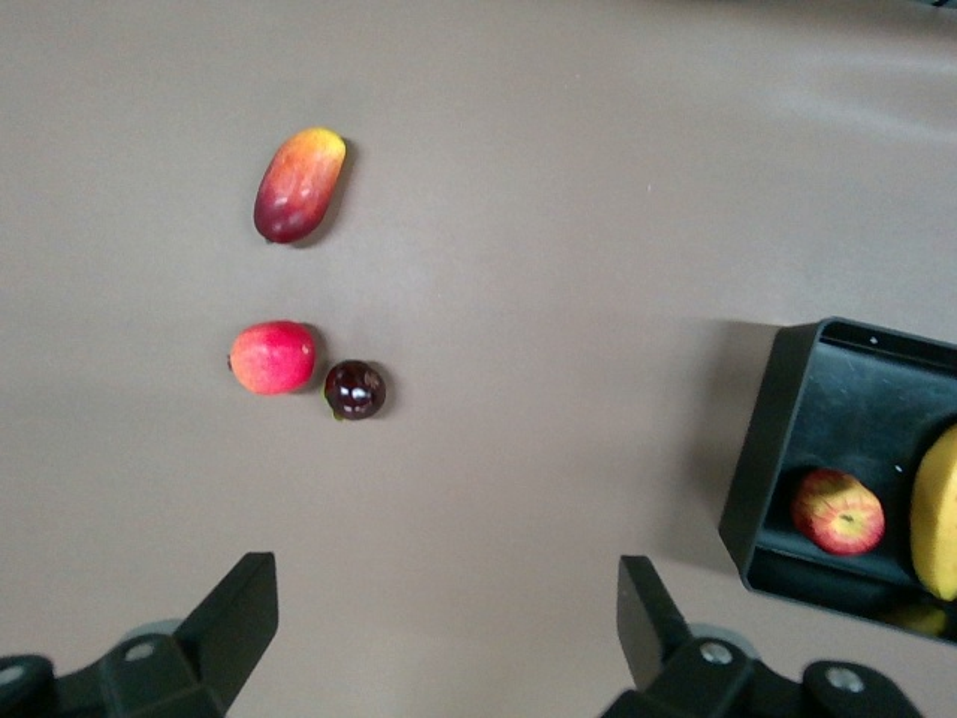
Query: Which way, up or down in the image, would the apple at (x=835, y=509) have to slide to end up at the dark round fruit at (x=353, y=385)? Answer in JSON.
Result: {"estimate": "up"}
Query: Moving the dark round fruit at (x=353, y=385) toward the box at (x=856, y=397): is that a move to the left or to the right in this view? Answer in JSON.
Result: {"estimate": "right"}
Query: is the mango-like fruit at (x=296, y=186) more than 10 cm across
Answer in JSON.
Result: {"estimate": false}
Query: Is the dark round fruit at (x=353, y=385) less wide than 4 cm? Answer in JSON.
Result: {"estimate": false}
